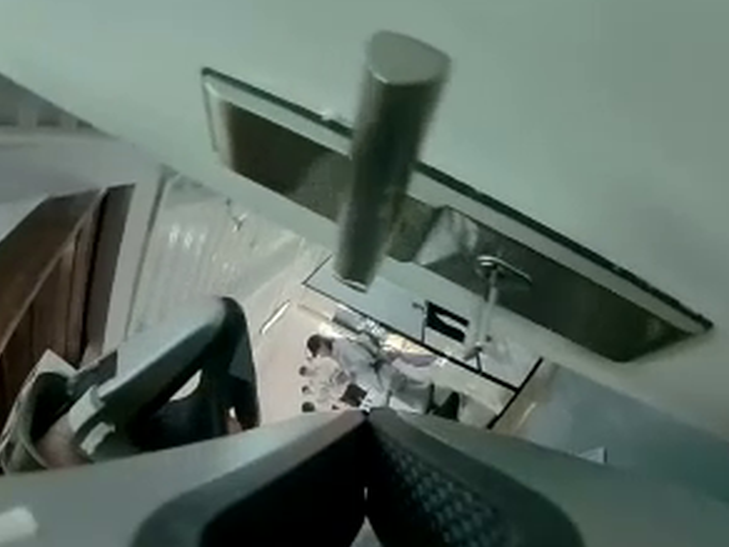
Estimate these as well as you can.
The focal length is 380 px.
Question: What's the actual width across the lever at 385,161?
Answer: about 2.0 centimetres

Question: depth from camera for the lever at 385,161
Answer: about 10.8 centimetres

